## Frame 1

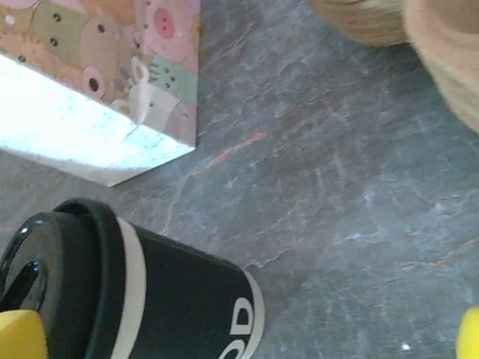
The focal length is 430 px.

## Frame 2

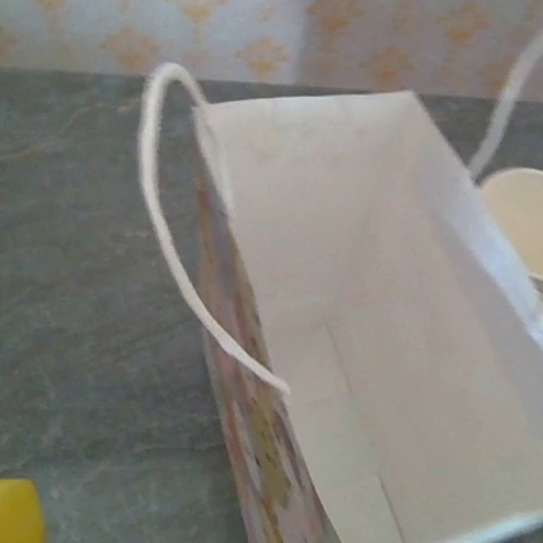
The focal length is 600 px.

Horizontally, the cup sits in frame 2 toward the right.
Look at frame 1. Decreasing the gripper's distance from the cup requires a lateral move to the left.
